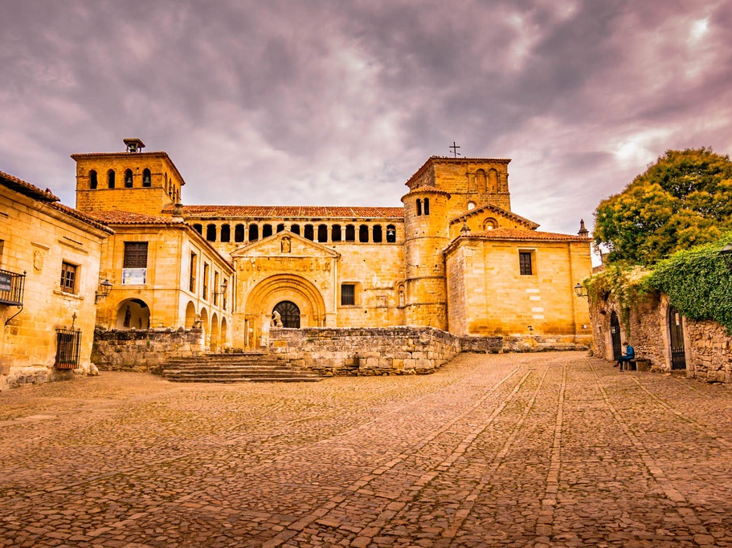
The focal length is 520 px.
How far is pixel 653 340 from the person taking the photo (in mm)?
16982

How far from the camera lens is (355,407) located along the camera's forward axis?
10.9 meters

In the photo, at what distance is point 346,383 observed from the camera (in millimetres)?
16197

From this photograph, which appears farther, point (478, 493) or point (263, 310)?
point (263, 310)

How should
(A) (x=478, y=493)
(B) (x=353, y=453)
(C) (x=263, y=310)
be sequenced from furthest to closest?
(C) (x=263, y=310), (B) (x=353, y=453), (A) (x=478, y=493)

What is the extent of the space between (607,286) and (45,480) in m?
20.0

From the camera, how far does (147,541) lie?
3.56m

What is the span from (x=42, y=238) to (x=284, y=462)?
13.6 meters

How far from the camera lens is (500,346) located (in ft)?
90.2

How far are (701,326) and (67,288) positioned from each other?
19070mm

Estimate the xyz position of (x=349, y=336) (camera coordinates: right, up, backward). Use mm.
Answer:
(-604, -2235, -18697)

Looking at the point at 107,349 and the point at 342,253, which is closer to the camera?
the point at 107,349

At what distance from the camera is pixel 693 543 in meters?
3.52

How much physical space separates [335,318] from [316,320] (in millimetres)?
1454

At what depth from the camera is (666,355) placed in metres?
15.8

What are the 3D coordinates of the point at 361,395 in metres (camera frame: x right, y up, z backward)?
(-0.10, -3.02, -13.05)

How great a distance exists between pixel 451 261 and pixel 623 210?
40.4 feet

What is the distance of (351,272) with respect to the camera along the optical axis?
3965 centimetres

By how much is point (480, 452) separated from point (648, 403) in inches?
222

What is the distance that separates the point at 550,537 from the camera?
370cm

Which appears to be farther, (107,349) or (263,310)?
(263,310)

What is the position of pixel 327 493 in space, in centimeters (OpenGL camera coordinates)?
(-35, -199, -476)

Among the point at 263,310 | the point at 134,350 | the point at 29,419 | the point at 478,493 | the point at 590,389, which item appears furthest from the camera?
the point at 263,310
